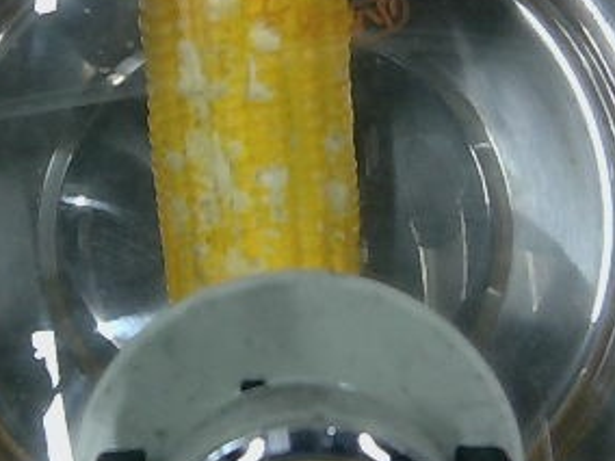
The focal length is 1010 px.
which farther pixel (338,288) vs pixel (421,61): Pixel (421,61).
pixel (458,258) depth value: 29 cm.
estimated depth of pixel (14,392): 27 cm.
